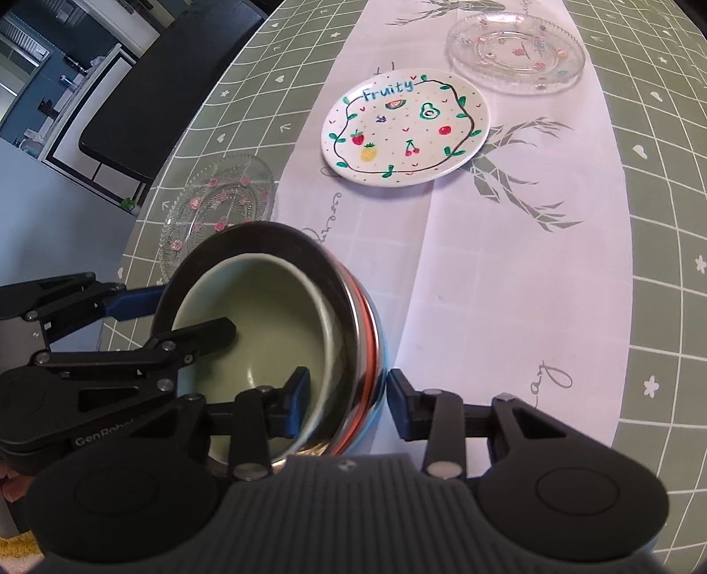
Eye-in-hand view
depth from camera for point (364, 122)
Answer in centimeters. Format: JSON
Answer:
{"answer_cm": 27.0}
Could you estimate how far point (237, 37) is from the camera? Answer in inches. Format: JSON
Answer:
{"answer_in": 17.8}
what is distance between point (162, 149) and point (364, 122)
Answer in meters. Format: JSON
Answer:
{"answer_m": 0.319}
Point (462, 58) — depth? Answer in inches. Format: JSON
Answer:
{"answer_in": 10.2}
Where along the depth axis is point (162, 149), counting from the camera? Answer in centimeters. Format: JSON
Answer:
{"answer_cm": 39.5}
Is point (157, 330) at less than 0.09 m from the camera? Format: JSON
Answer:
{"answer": false}
